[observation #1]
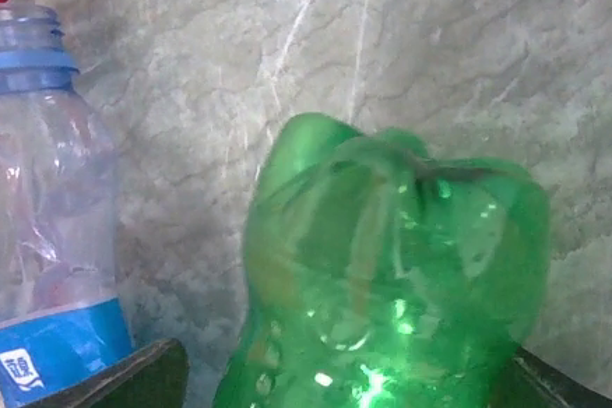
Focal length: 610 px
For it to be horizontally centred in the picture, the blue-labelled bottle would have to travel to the right.
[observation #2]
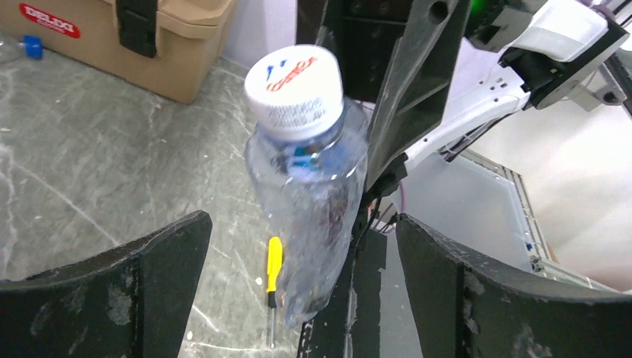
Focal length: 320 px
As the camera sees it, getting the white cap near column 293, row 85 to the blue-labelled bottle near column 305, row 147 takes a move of 0.1 inches to the right, 0.7 inches down and 0.4 inches forward.
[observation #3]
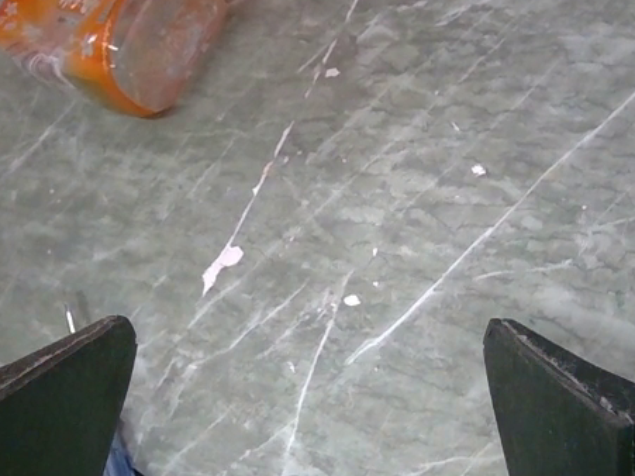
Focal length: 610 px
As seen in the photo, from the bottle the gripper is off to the right.
